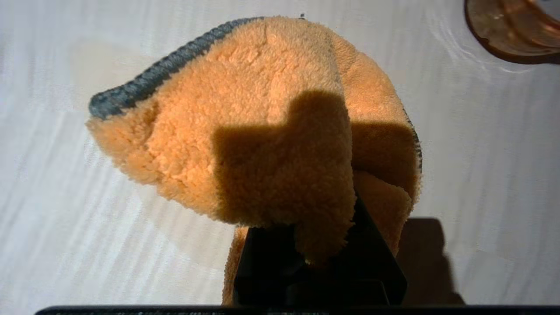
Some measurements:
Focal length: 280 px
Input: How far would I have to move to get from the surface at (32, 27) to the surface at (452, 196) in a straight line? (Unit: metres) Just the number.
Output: 0.274
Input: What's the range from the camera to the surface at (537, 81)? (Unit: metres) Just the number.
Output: 0.152
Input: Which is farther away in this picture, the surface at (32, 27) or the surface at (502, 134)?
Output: surface at (32, 27)
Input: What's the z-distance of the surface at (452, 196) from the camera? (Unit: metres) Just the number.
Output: 0.157
